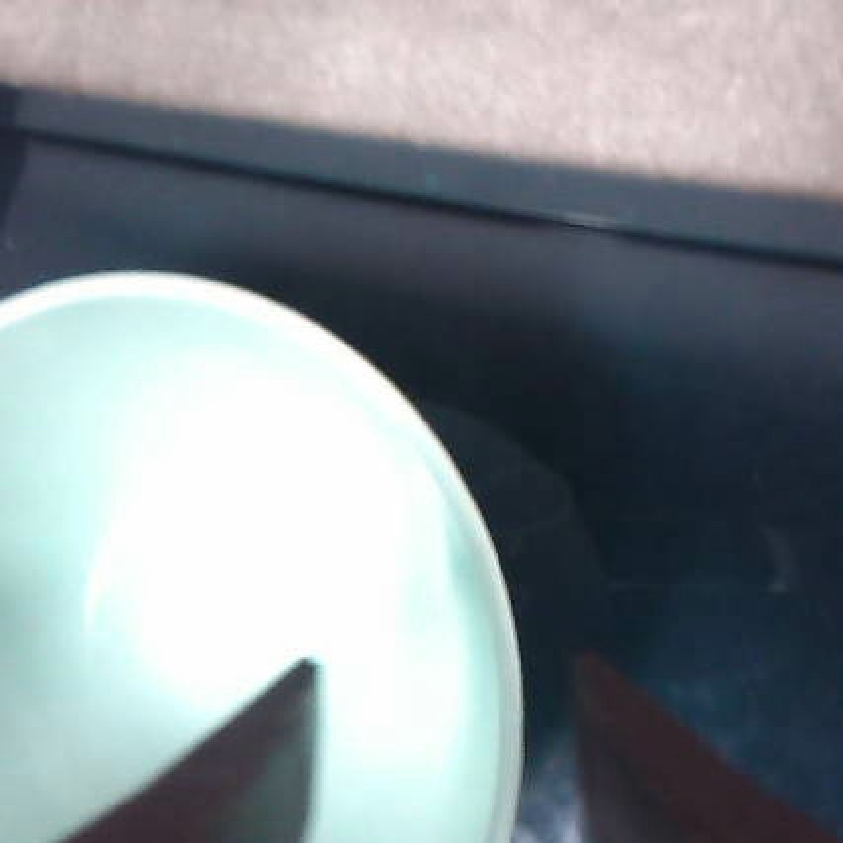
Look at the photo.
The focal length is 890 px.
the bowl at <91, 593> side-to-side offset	left 7 cm
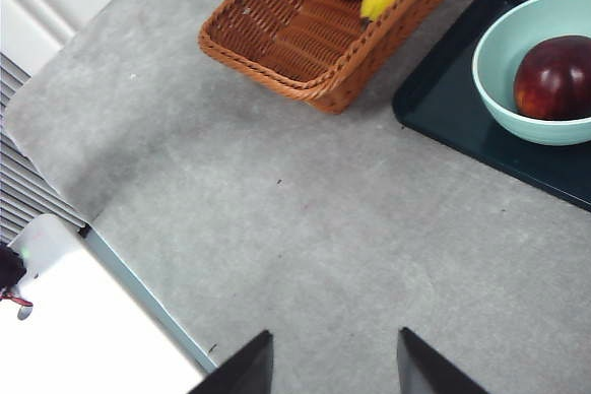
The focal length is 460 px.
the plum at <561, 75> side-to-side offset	right 15 cm
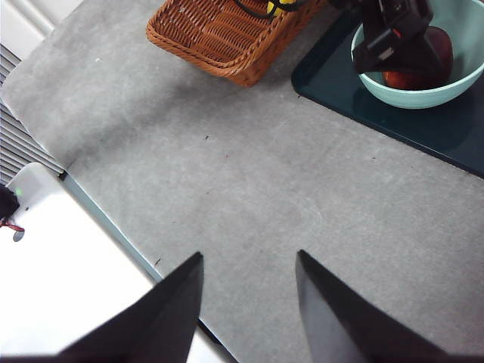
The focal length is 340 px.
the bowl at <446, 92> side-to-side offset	right 16 cm
